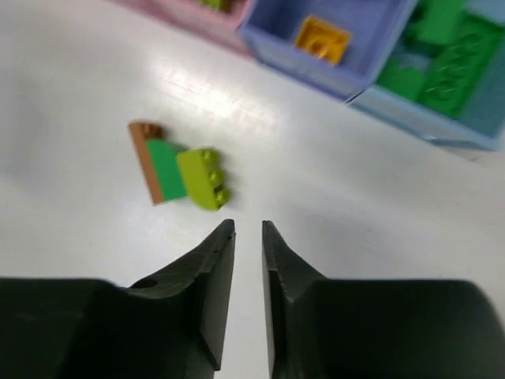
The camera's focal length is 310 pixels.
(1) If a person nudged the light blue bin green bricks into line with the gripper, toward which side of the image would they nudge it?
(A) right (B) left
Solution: (B) left
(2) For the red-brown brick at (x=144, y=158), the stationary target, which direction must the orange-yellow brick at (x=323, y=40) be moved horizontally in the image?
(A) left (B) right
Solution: (A) left
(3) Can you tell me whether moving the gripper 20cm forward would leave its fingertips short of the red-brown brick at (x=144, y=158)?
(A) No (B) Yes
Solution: (A) No
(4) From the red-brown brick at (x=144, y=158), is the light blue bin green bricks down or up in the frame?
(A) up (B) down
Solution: (A) up
